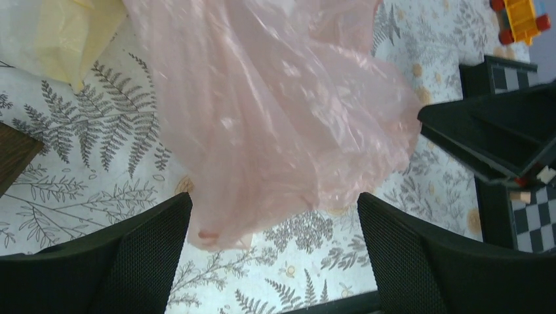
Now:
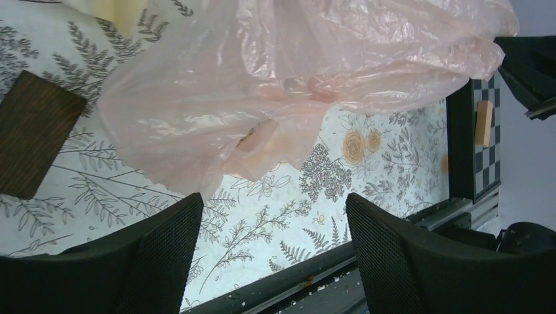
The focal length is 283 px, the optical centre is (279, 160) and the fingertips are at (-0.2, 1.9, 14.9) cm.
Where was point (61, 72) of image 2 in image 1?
[28, 119]
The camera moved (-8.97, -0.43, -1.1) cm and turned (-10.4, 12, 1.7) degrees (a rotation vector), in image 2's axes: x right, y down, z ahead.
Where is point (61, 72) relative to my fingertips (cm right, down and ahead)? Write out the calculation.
In image 1: (28, 119)
Lens distortion: small
With the camera's turn undone = (28, 119) rotated by (10.4, -12, -1.7) degrees = (-125, 57)
Disparity in x = -125 - 61 = -186 px
Pixels from centre = -125 - 279 = -404 px
Depth = (focal length * move right - pixels from centre * move ahead) / disparity = (283 * (-8.97) - (-404) * (-1.1)) / (-186) = (-2538.51 - 444.4) / (-186) = -2982.91 / (-186) = 16.0 cm
Right of the camera ~ -12.5 cm
Down from the camera ~ -5.0 cm
From the fingertips = (right, down, depth) - fingertips = (-12.5, -5.0, 16.0) - (-0.2, 1.9, 14.9) = (-12.3, -6.9, 1.1) cm
Would the fingertips close on that exact spot? no
